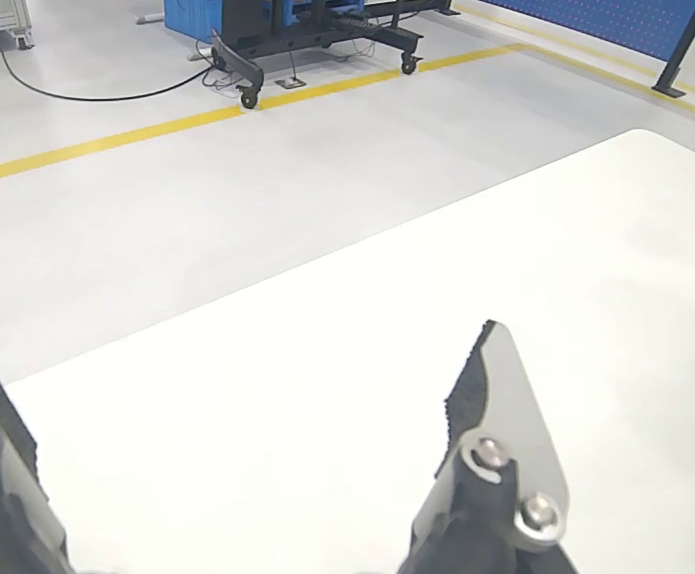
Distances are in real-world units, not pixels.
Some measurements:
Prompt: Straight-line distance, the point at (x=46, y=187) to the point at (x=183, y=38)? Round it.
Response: 165 centimetres

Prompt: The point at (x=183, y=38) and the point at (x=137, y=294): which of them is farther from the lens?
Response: the point at (x=183, y=38)

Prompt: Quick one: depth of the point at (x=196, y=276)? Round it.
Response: 127 centimetres

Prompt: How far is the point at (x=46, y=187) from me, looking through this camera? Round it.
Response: 144 centimetres

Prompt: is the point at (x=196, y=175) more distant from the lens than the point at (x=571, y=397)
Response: yep

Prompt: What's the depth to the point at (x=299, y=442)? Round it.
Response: 31 centimetres

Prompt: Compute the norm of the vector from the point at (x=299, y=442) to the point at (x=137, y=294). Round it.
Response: 101 centimetres

